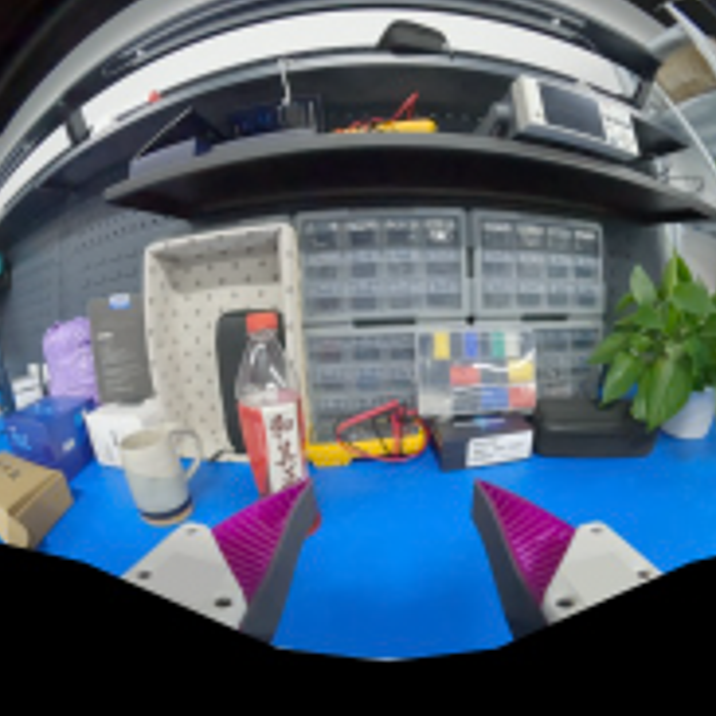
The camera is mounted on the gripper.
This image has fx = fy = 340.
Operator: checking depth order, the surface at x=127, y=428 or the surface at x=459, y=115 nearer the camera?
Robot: the surface at x=127, y=428
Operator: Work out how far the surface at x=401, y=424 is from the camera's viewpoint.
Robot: 52.1 cm
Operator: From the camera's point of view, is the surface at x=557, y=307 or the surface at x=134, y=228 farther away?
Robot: the surface at x=134, y=228
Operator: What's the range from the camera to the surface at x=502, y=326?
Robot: 52.5 cm
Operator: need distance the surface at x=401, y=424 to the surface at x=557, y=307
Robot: 34.5 cm
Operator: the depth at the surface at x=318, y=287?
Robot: 53.9 cm
